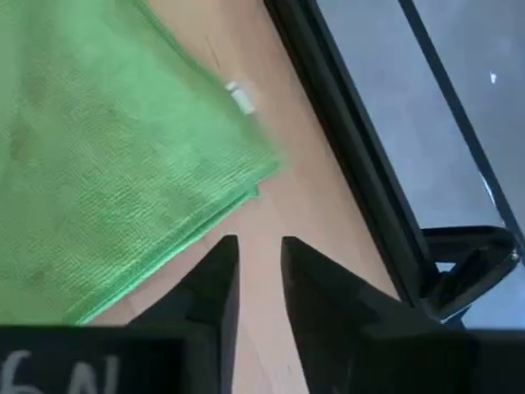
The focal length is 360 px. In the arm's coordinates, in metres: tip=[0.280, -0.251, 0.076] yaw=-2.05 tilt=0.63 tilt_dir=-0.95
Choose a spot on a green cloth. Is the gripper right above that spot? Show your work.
Green cloth: at (68, 151)
Going straight down, the gripper lands at: (187, 260)
Offset right in the image ~ -0.063 m
Offset up in the image ~ 0.053 m
Image right, in the arm's axes = (cos(yaw), sin(yaw)) = (cos(-2.05), sin(-2.05)) = (-0.461, -0.887)
Image up, in the arm's axes = (-sin(yaw), cos(yaw)) = (0.887, -0.461)
Move = offset right * image right + offset up * image up = -0.063 * (-0.461, -0.887) + 0.053 * (0.887, -0.461) = (0.076, 0.031) m
Target = tip + move = (0.280, -0.251) + (0.076, 0.031) = (0.356, -0.220) m
Length of the move = sqrt(0.076**2 + 0.031**2) = 0.082 m
Lined up (within 0.02 m)? 0.082 >= 0.02, so no
